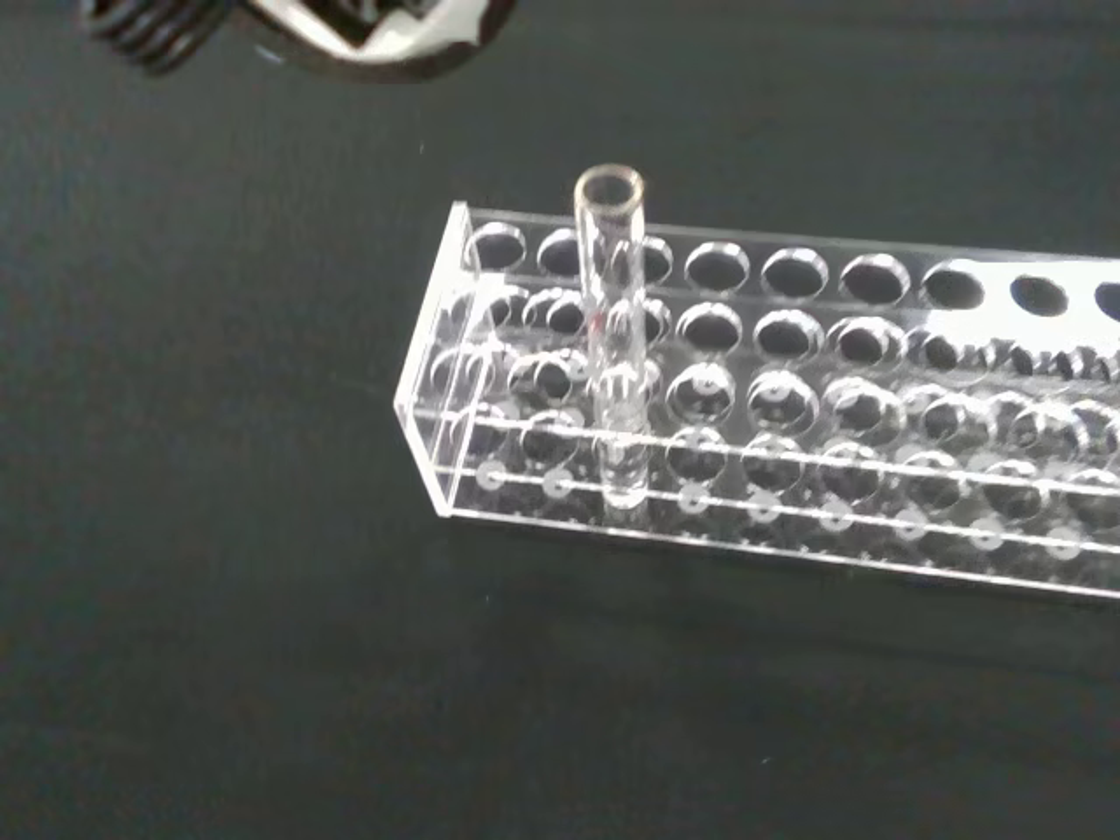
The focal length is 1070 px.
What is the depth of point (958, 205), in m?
0.432
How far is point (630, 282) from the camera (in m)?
0.283
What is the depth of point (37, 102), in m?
0.502
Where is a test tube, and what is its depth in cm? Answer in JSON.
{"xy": [608, 191], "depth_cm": 26.7}
